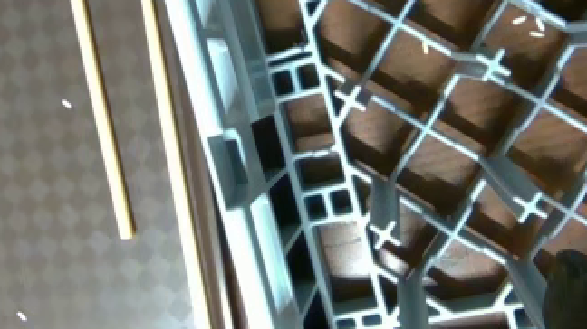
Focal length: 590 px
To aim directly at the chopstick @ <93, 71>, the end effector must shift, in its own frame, down.
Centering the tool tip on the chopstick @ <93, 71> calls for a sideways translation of 9 cm left.
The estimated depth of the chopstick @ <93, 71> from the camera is 34 cm.
